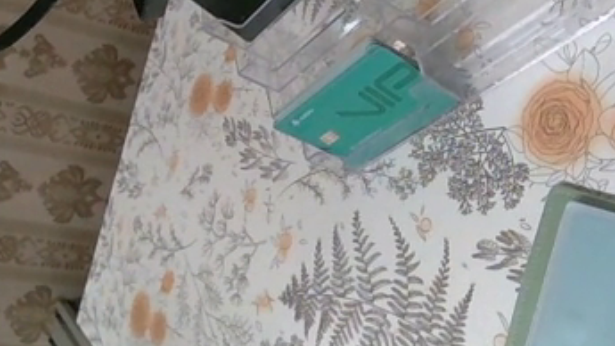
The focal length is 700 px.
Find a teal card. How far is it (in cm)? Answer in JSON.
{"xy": [377, 100], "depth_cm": 37.7}
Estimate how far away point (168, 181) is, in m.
0.63
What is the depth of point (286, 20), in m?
0.41
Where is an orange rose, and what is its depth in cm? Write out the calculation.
Position in the image: (564, 109)
Edge pixels: (561, 79), (561, 166)
Size in pixels = 166 − 79 = 87 px
Real size ≈ 4.1 cm
Distance from the camera = focal length × real size ÷ size in pixels = 700 × 4.1 ÷ 87 = 33.0 cm
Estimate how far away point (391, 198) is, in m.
0.40
